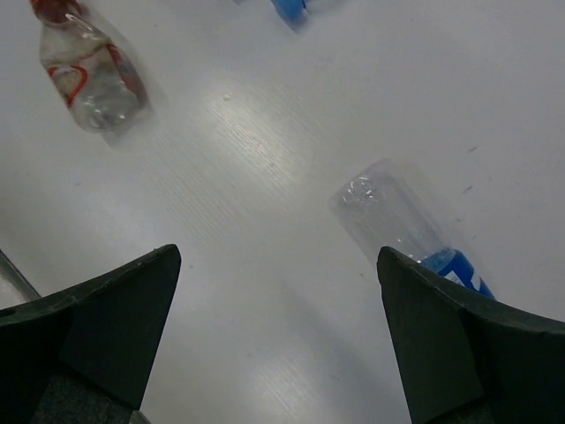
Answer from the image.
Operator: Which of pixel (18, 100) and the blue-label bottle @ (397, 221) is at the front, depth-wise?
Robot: The blue-label bottle @ (397, 221)
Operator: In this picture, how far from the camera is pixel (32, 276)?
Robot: 35.2 cm
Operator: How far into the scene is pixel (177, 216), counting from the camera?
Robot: 33.7 cm
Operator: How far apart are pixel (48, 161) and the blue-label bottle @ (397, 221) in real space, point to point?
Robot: 35.6 cm
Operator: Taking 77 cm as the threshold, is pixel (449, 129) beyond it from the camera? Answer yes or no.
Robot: No
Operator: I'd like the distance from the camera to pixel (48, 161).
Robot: 35.6 cm
